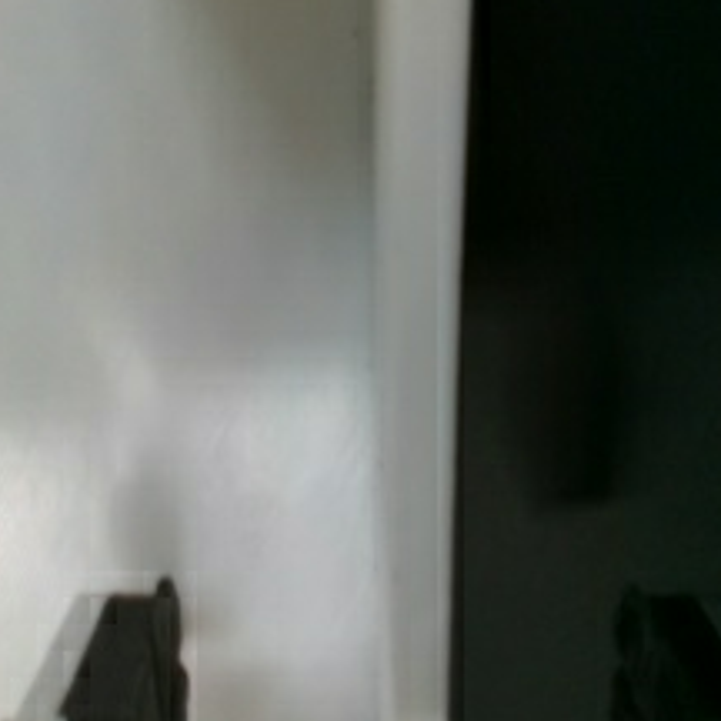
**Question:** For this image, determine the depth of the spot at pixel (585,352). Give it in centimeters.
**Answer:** Depth: 8.7 cm.

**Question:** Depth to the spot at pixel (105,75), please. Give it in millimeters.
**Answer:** I'd say 70 mm.

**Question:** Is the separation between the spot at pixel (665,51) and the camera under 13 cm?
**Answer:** Yes.

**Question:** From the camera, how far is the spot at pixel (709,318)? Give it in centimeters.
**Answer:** I'd say 8.8 cm.

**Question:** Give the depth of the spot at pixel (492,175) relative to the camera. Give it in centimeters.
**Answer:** The camera is 7.9 cm from the spot at pixel (492,175).

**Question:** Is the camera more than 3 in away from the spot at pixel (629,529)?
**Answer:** Yes.

